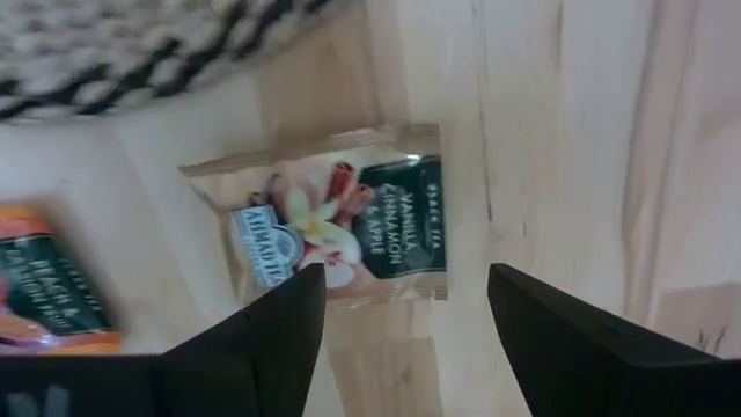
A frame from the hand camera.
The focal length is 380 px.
(1) Does moving the orange sachet at [46, 294] to the image centre require decreasing its x-coordinate?
Solution: No.
(2) Sliding the orange sachet at [46, 294] straight sideways in the image until it meets the pale sachet at [342, 220], which direction would it travel: left or right?
Solution: Right.
